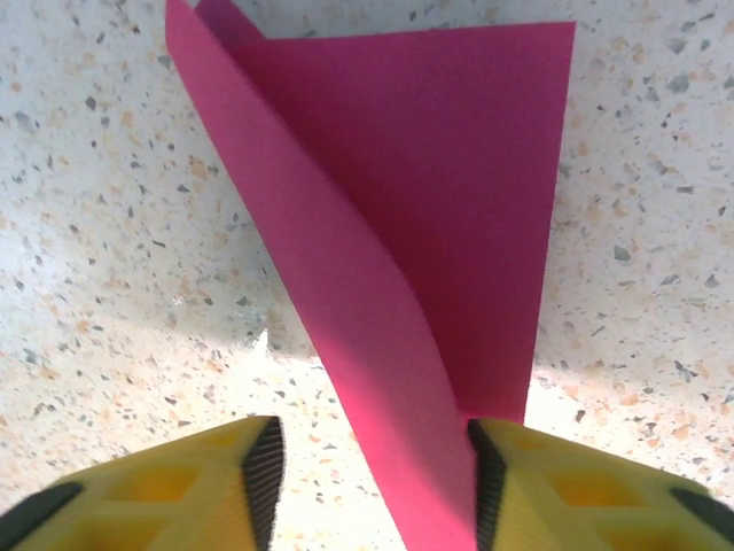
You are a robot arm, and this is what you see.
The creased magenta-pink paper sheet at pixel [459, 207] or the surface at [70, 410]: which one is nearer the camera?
the creased magenta-pink paper sheet at pixel [459, 207]
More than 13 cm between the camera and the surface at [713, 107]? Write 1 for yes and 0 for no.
0
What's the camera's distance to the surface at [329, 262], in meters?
~0.094 m
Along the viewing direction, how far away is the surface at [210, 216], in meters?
~0.103 m
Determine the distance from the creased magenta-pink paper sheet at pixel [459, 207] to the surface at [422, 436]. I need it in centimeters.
~5.2 cm
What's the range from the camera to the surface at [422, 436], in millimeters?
~101 mm
